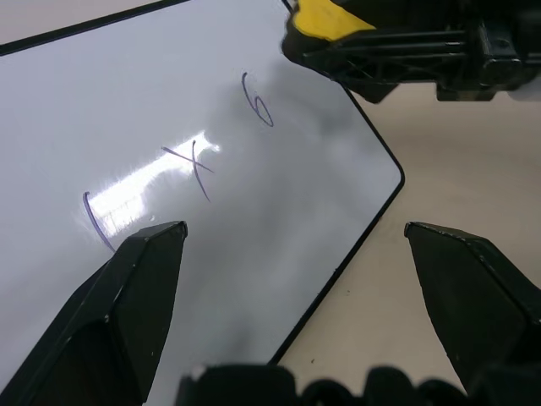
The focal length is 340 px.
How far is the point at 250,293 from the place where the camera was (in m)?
0.179

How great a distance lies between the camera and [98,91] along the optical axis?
0.543ft

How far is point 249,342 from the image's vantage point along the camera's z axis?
6.67 inches

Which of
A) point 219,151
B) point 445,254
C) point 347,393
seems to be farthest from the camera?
point 219,151

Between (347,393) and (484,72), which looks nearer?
(347,393)

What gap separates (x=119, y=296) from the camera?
61 mm

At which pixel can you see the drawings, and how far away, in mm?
(196,166), 180 mm

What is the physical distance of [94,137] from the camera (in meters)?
0.158

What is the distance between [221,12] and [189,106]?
0.087 meters

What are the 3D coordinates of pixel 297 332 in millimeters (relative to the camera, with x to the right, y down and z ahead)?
(15, 71, 182)

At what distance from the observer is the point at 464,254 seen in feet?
0.247

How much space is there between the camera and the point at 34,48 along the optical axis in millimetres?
155

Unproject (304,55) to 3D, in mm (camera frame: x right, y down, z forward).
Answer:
(15, -65, 146)

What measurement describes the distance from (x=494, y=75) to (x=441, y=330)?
4.09 inches

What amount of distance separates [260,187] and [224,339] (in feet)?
0.288

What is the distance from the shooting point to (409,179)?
0.866ft

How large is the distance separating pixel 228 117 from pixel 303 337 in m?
0.134

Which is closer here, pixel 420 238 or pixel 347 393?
pixel 347 393
